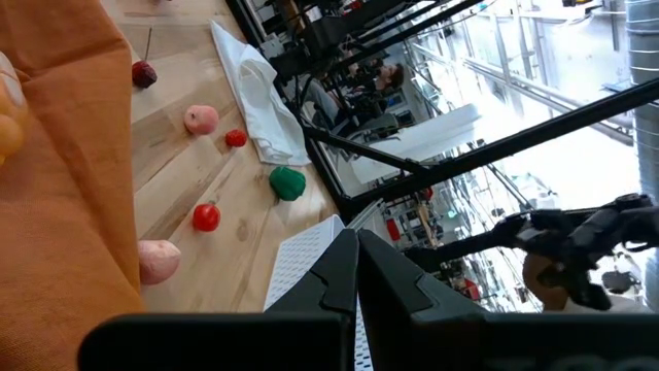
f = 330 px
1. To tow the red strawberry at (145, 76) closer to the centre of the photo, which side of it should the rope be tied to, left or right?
right
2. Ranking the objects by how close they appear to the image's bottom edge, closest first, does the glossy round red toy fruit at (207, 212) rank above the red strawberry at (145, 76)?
yes
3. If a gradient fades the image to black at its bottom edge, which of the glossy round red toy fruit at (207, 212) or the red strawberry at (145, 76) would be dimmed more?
the glossy round red toy fruit
